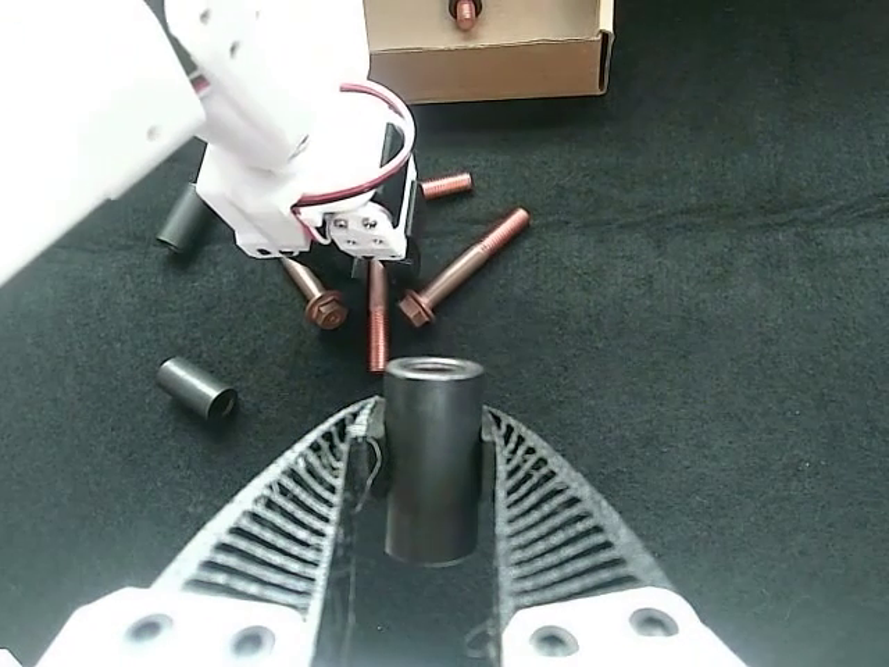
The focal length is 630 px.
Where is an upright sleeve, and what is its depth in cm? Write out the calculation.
Pixel: (432, 487)
Endpoints: (388, 460), (481, 460)
Span in pixels = 481 - 388 = 93 px
Physical span: about 1.8 cm
Depth = focal length * physical span / span in pixels = 630 * 1.8 / 93 = 12.2 cm
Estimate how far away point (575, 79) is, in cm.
31.7
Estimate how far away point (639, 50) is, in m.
0.333
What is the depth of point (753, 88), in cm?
31.0
